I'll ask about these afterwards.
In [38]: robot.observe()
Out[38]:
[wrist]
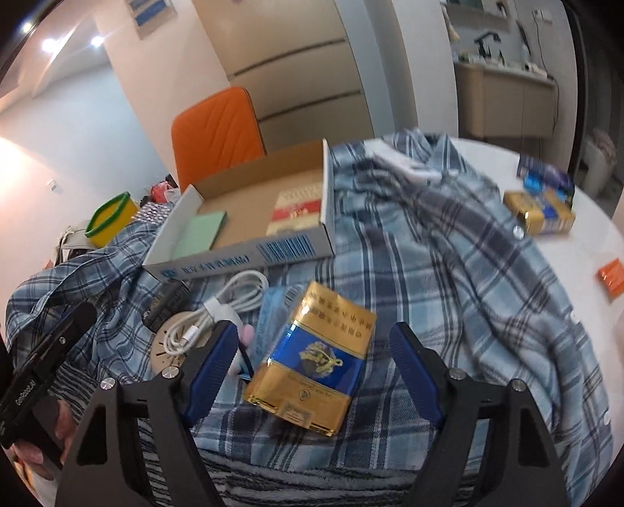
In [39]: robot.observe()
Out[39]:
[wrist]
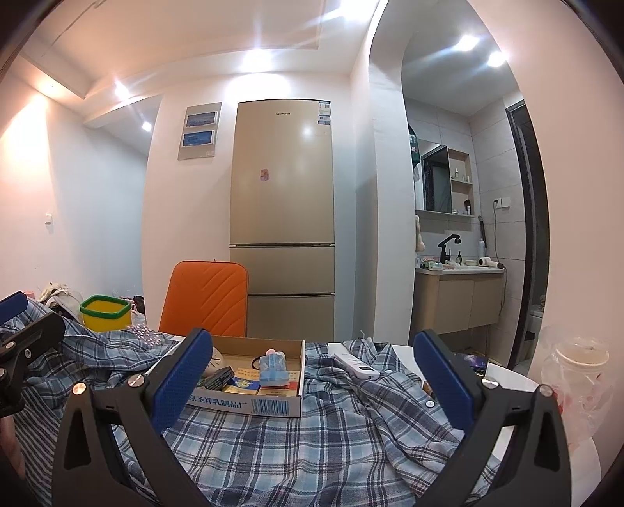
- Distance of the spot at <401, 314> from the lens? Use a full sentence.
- The distance between the lens and the spot at <401, 314> is 130.9 cm.
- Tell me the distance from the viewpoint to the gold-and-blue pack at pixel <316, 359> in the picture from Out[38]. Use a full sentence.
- The distance between the lens and the gold-and-blue pack at pixel <316, 359> in the picture from Out[38] is 12.8 cm.
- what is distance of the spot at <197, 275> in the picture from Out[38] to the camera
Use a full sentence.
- The camera is separated from the spot at <197, 275> in the picture from Out[38] by 25.5 cm.
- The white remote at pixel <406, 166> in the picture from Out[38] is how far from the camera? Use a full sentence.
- From the look of it, the white remote at pixel <406, 166> in the picture from Out[38] is 23.6 cm from the camera.
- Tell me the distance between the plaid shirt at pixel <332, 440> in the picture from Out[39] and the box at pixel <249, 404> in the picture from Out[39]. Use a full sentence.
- The distance of the plaid shirt at pixel <332, 440> in the picture from Out[39] from the box at pixel <249, 404> in the picture from Out[39] is about 11.8 cm.
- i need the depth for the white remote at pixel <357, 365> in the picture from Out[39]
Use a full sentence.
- From the lens, the white remote at pixel <357, 365> in the picture from Out[39] is about 37.3 cm away.
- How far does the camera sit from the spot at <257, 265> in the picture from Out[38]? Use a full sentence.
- The photo places the spot at <257, 265> in the picture from Out[38] at a depth of 23.5 cm.
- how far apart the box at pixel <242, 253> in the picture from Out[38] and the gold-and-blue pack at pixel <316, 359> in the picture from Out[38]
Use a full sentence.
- The box at pixel <242, 253> in the picture from Out[38] and the gold-and-blue pack at pixel <316, 359> in the picture from Out[38] are 13.1 cm apart.
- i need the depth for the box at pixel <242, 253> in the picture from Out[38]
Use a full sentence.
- The distance between the lens and the box at pixel <242, 253> in the picture from Out[38] is 22.1 cm.
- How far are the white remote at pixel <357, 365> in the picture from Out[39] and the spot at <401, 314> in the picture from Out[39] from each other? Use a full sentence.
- The estimated distance from the spot at <401, 314> in the picture from Out[39] to the white remote at pixel <357, 365> in the picture from Out[39] is 104.7 cm.
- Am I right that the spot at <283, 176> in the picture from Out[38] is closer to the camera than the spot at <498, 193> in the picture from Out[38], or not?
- no
